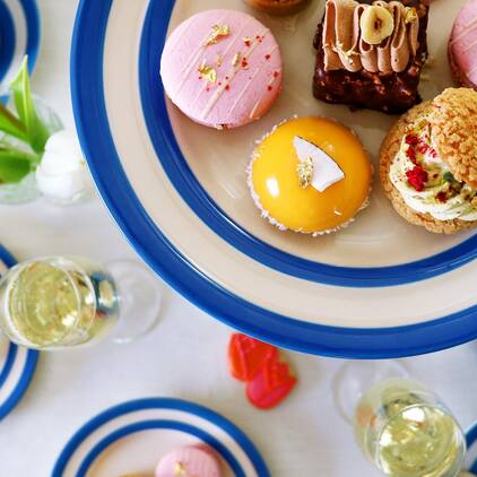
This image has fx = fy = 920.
Find the distance between the spot at (158, 396) and the camera.
Answer: 57.7 cm.
Find the distance between the mini cake with berries @ (450, 161) and the camera.
Answer: 43.3 cm.
Find the distance between the spot at (459, 163) and the camera.
Answer: 43.2 cm.
Find the distance between the pink macaron cake with gold leaf @ (222, 68) and the camera.
Answer: 45.8 cm.
Find the distance between the champagne flute @ (75, 302) and the camera.
Answer: 55.4 cm.
